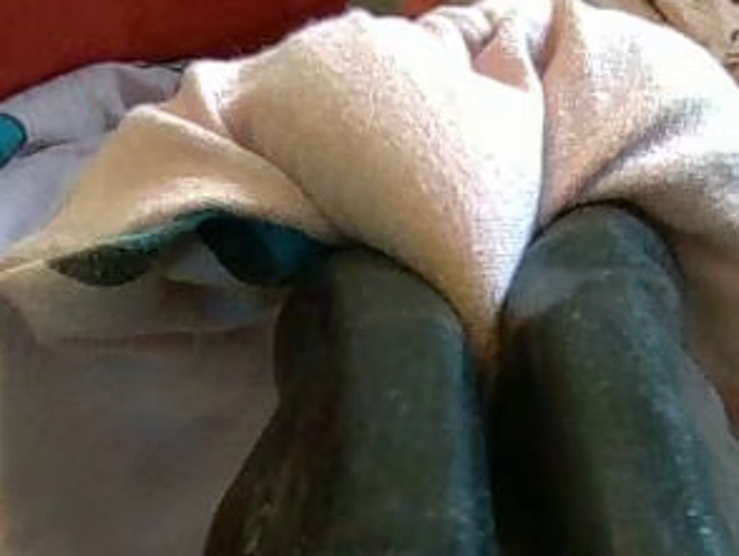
What's the camera depth reading for the point at (154, 411)?
[1] 17 centimeters [2] 47 centimeters [3] 28 centimeters [4] 10 centimeters
Answer: [4] 10 centimeters
From the viewpoint of this shot, is the point at (554, 18) under 5 centimeters away?
[1] Yes [2] No
Answer: [2] No
Tell me how far it is between the point at (554, 18) and the point at (589, 353).
[1] 4 centimeters [2] 8 centimeters
Answer: [1] 4 centimeters
